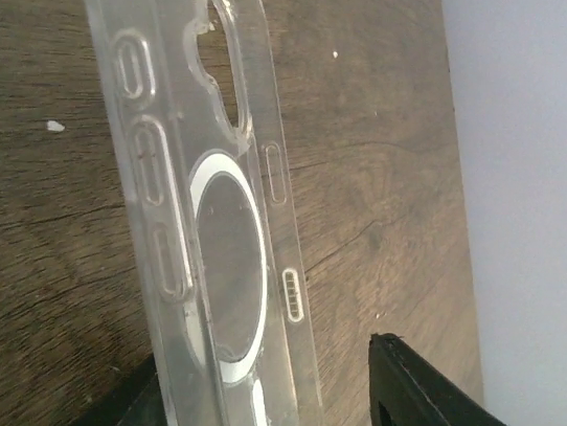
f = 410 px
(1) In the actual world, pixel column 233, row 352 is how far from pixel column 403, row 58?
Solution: About 23.9 cm, straight-line.
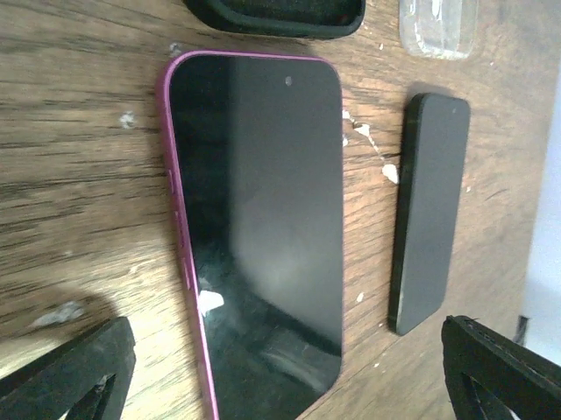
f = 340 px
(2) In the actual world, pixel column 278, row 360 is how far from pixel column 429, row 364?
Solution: About 19.9 cm, straight-line.
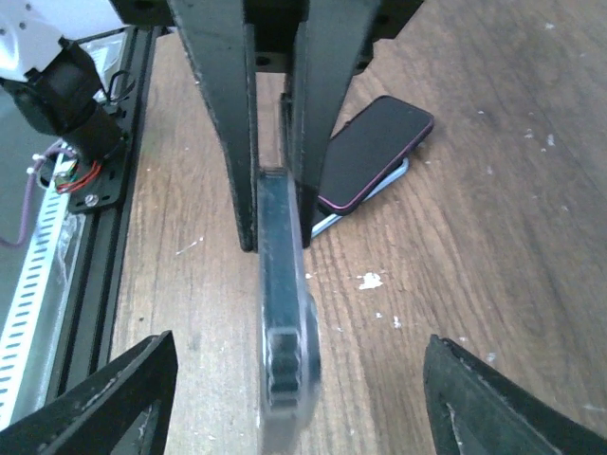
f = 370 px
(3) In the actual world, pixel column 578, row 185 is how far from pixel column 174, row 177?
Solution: About 42.7 cm, straight-line.
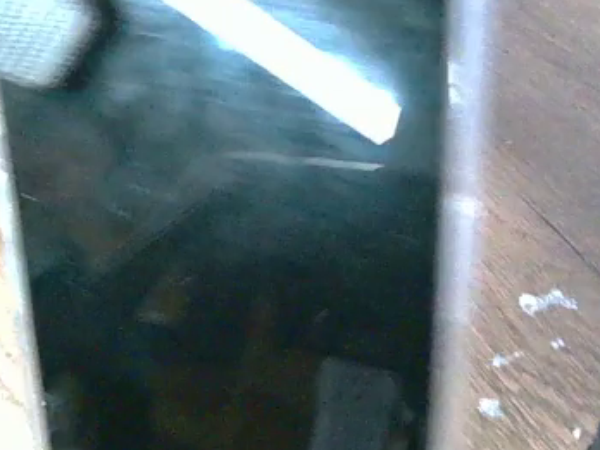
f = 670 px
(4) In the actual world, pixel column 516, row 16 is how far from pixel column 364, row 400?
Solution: About 26.5 cm, straight-line.
